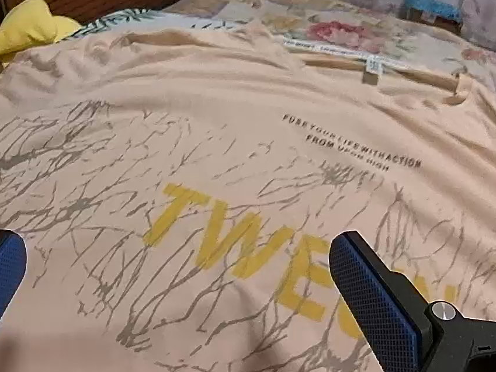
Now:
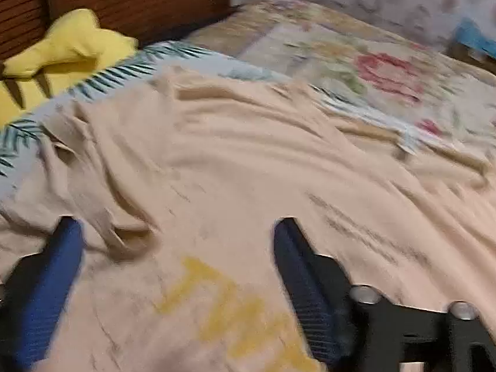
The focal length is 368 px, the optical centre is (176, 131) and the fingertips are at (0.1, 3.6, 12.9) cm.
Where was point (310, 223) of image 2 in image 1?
[291, 141]
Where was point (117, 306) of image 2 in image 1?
[101, 244]
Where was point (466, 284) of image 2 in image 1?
[463, 183]
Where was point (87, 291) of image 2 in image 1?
[65, 231]
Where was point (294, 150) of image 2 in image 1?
[262, 82]
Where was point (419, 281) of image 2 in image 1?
[416, 184]
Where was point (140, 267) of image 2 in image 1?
[120, 201]
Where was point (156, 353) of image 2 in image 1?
[152, 287]
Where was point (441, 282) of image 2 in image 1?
[438, 184]
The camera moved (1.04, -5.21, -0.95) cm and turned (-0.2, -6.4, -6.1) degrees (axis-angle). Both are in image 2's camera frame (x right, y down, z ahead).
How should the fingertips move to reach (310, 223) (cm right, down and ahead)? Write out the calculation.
Match in image 1: (291, 141)
Lens distortion: too large to triangulate
Estimated depth ≈ 25.2 cm
Right of the camera ≈ 9.9 cm
Down from the camera ≈ 6.8 cm
From the fingertips = (right, down, depth) − fingertips = (9.9, 6.8, 25.2) − (0.1, 3.6, 12.9) = (9.8, 3.2, 12.3) cm
Between the fingers? no
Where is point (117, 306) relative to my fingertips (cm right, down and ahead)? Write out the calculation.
Match in image 1: (101, 244)
Lens distortion: too large to triangulate
Estimated depth ≈ 21.1 cm
Right of the camera ≈ -3.7 cm
Down from the camera ≈ 11.0 cm
From the fingertips = (right, down, depth) − fingertips = (-3.7, 11.0, 21.1) − (0.1, 3.6, 12.9) = (-3.8, 7.4, 8.2) cm
Between the fingers? no
